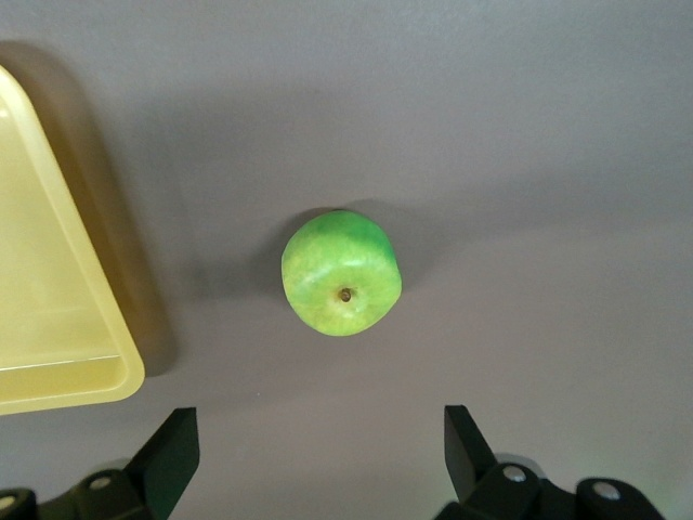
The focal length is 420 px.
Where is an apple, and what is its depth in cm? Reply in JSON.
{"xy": [341, 274], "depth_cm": 25.3}
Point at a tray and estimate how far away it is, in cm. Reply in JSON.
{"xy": [65, 374], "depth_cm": 34.8}
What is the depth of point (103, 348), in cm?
35.0
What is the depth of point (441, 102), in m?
0.273
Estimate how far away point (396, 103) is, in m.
0.273
